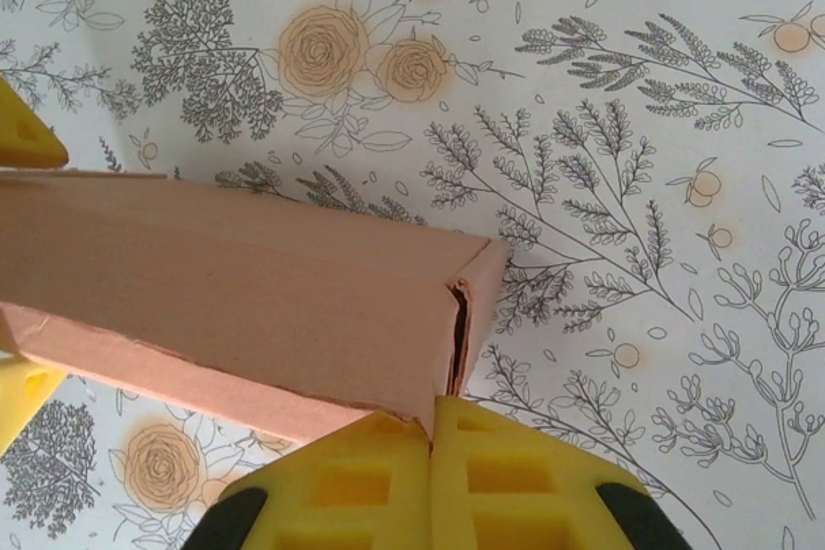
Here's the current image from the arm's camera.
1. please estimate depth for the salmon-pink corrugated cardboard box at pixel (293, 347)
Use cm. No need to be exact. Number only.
10
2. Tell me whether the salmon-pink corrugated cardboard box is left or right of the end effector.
left
